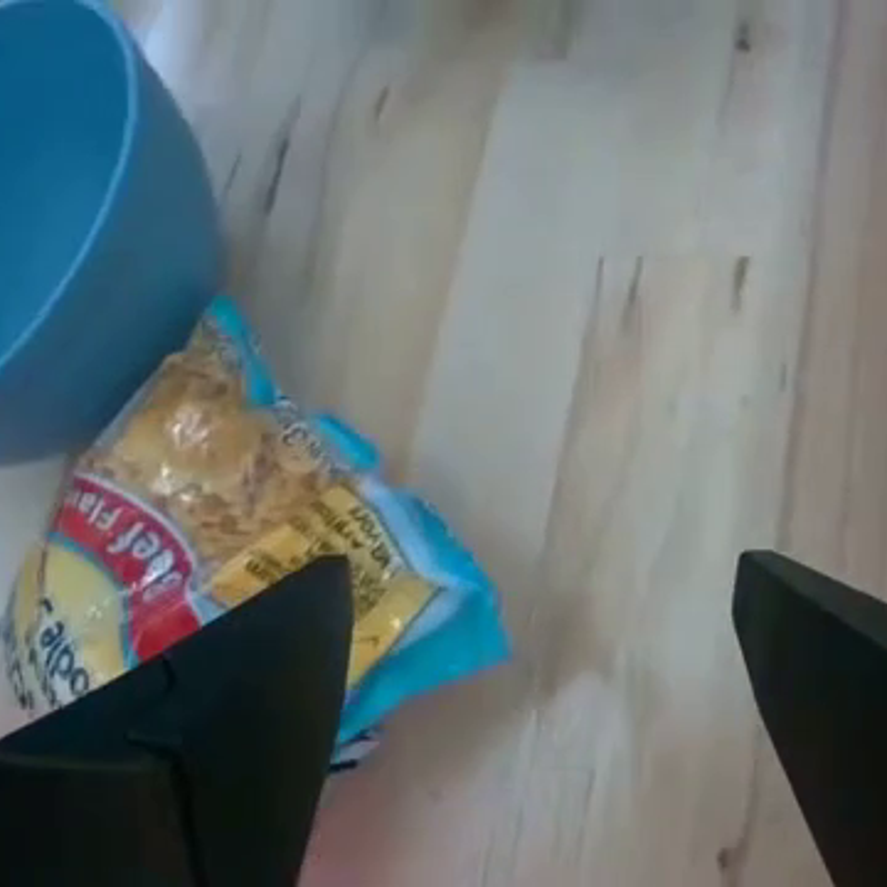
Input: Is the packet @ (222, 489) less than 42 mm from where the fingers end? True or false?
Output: false
